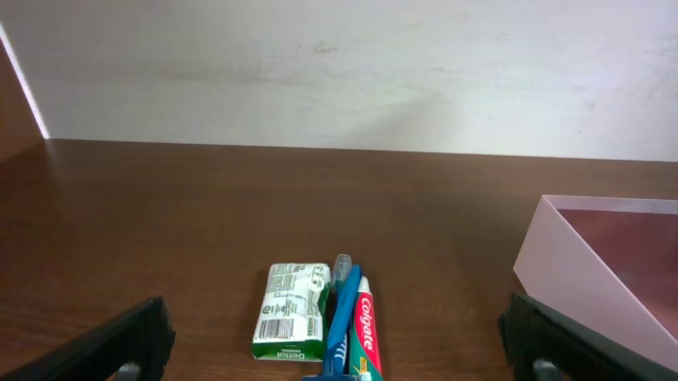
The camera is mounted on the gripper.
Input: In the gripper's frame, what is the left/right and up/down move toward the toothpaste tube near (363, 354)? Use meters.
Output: The gripper should go 0.017 meters to the right and 0.144 meters down.
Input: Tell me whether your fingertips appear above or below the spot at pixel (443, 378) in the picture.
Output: In the picture, the fingertips are above the spot at pixel (443, 378).
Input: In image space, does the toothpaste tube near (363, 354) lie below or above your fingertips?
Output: In the frame, the toothpaste tube near (363, 354) is below the fingertips.
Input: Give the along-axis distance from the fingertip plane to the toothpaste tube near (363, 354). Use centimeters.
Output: 10.2 centimeters ahead.
